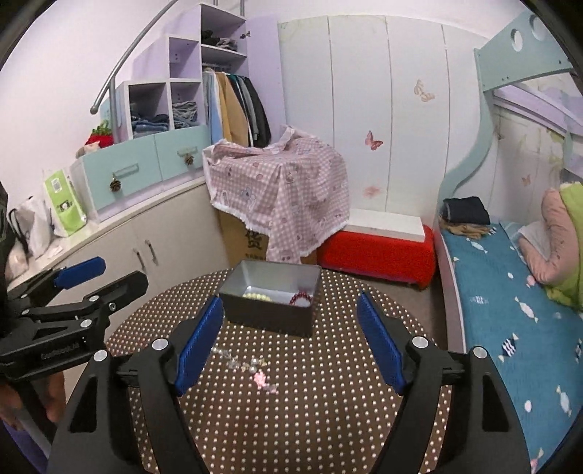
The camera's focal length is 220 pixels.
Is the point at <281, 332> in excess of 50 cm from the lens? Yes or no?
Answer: No.
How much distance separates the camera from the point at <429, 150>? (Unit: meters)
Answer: 1.184
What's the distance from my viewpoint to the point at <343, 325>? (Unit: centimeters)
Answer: 33.1
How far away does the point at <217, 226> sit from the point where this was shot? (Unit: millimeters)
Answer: 1235
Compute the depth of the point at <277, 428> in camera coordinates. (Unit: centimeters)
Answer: 19.5
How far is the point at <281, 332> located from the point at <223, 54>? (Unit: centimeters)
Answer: 167.9
